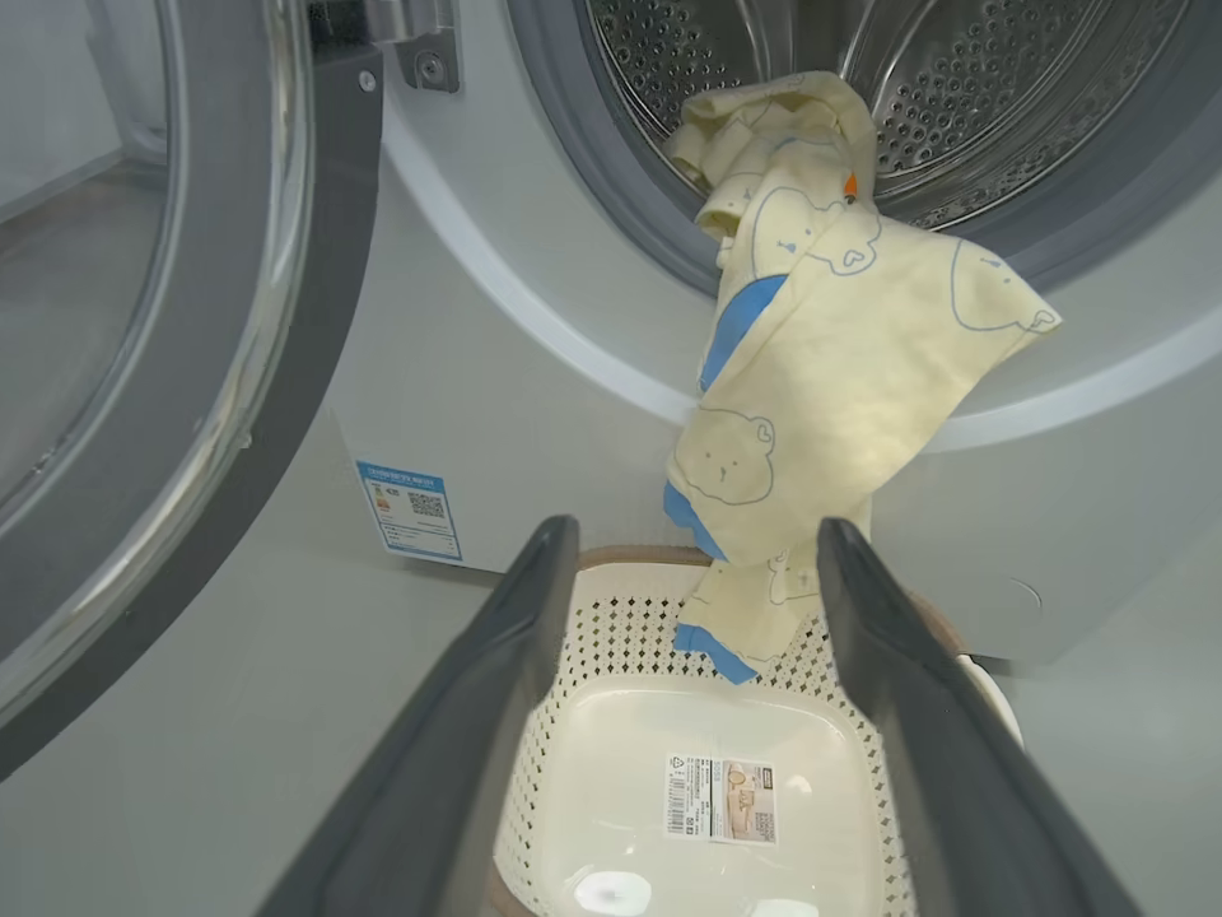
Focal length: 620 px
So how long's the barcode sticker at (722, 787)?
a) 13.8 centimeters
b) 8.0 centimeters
b)

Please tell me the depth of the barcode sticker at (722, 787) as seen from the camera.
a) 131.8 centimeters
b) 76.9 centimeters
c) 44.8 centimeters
c)

